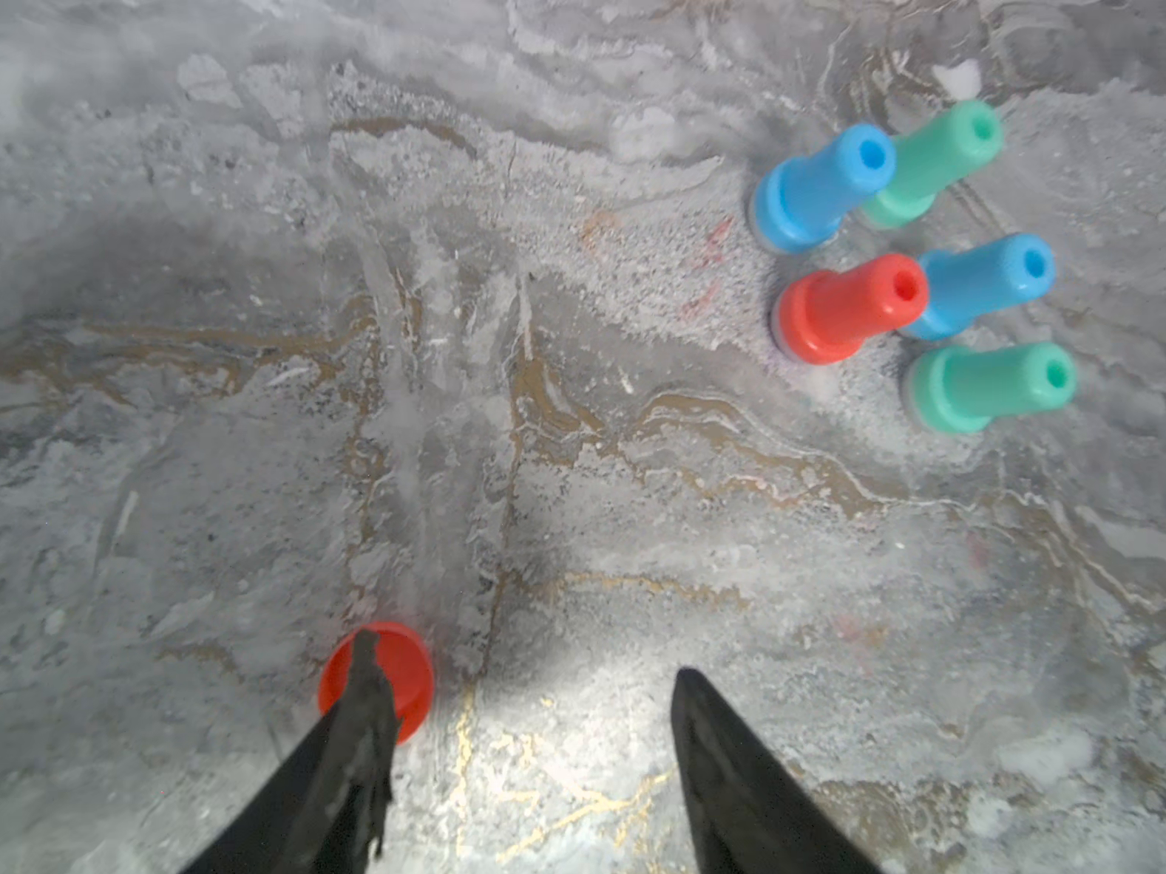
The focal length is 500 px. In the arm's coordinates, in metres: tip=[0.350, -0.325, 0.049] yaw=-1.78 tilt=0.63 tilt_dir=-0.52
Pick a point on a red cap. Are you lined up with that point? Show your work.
Red cap: pixel (408, 675)
Going straight down, the gripper lands at: (502, 642)
Offset right in the picture ≈ -0.024 m
Offset up in the picture ≈ -0.003 m
Picture right, in the arm's axes = (cos(yaw), sin(yaw)) = (cos(-1.78), sin(-1.78)) = (-0.208, -0.978)
Picture up, in the arm's axes = (-sin(yaw), cos(yaw)) = (0.978, -0.208)
Move = offset right × picture right + offset up × picture up = -0.024 × (-0.208, -0.978) + (-0.003) × (0.978, -0.208) = (0.002, 0.024) m
New position = tip + move = (0.350, -0.325) + (0.002, 0.024) = (0.352, -0.301) m
Distance to move = √(0.002² + 0.024²) = 0.024 m
Lined up (within 0.02 m)? 0.024 ≥ 0.02, so no
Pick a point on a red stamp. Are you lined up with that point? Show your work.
Red stamp: pixel (846, 306)
Going straight down, the gripper lands at: (502, 642)
Offset right in the picture ≈ 0.089 m
Offset up in the picture ≈ 0.082 m
Picture right, in the arm's axes = (cos(yaw), sin(yaw)) = (cos(-1.78), sin(-1.78)) = (-0.208, -0.978)
Picture up, in the arm's axes = (-sin(yaw), cos(yaw)) = (0.978, -0.208)
Move = offset right × picture right + offset up × picture up = 0.089 × (-0.208, -0.978) + 0.082 × (0.978, -0.208) = (0.062, -0.104) m
New position = tip + move = (0.350, -0.325) + (0.062, -0.104) = (0.412, -0.429) m
Distance to move = √(0.062² + (-0.104)²) = 0.121 m
Lined up (within 0.02 m)? 0.121 ≥ 0.02, so no
